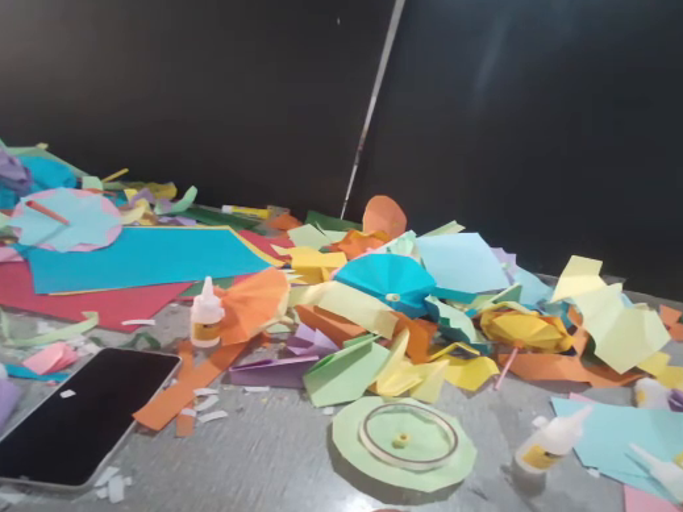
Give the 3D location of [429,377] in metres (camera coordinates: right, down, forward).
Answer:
(0.088, 0.161, 0.405)

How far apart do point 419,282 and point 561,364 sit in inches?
8.39

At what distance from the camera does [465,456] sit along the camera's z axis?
1.069 feet

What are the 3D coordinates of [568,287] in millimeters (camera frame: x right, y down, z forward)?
(306, 57, 567)

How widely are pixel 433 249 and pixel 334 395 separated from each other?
0.361 meters

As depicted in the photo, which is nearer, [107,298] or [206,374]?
[206,374]

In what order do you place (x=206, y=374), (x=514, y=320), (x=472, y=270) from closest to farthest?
(x=206, y=374)
(x=514, y=320)
(x=472, y=270)

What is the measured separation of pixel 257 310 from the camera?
16.45 inches

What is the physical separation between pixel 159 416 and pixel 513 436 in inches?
12.82

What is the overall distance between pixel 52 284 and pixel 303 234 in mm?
385

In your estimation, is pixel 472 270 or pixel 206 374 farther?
pixel 472 270

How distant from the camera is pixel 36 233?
1.972 ft

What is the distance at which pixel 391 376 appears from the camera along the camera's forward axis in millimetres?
424

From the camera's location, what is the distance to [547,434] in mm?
320

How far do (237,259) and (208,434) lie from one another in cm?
40.8

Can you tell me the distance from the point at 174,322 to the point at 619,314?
0.562 m

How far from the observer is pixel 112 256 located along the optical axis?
2.027 feet

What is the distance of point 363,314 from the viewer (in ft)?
1.573

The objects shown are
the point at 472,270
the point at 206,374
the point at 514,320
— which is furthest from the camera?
the point at 472,270

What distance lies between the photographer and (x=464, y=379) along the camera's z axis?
447 mm

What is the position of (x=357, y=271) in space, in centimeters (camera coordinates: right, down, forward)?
(2.0, 2.6, 50.1)

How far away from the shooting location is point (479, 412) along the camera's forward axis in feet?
1.327

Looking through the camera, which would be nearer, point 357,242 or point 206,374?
point 206,374
